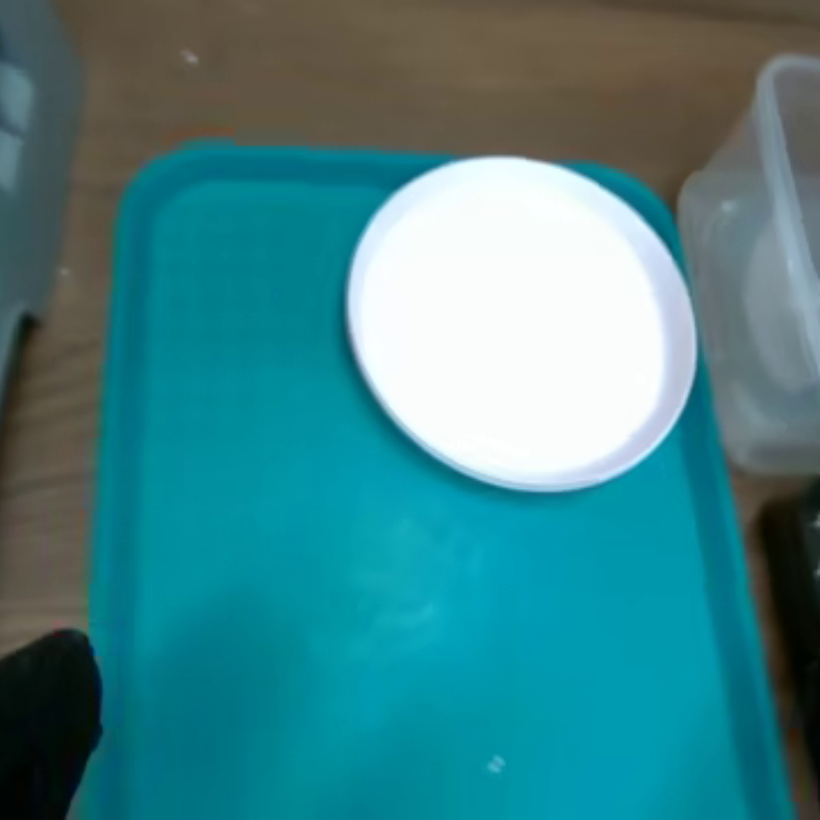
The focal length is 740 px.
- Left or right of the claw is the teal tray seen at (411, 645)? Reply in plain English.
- Measured against the claw, the teal tray seen at (411, 645) lies left.
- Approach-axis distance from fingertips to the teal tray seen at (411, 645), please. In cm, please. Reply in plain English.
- The fingertips would come level with the teal tray seen at (411, 645) after a forward move of 18.5 cm.
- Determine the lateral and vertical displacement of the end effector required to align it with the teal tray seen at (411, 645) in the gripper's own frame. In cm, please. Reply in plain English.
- To line the gripper up with the teal tray seen at (411, 645) in its own frame, it should move 2.0 cm to the left and 17.1 cm down.
